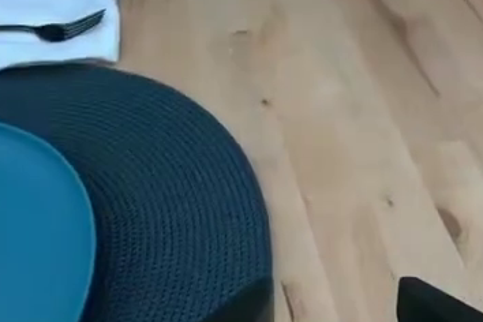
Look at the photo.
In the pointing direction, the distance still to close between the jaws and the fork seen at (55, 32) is 33.8 cm.
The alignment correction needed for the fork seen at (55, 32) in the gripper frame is 22.9 cm to the left and 7.3 cm up.
